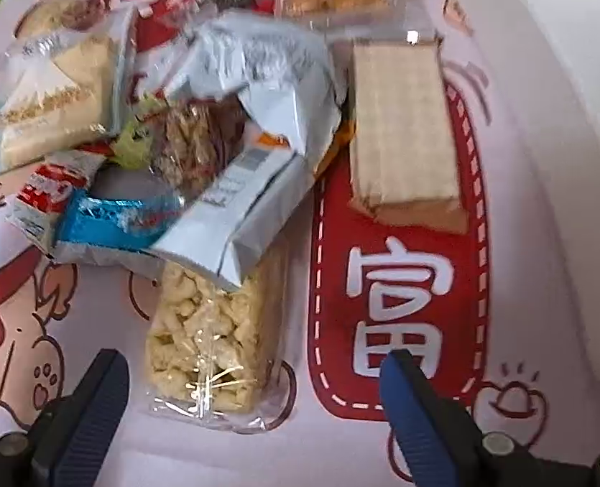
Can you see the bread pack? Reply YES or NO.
YES.
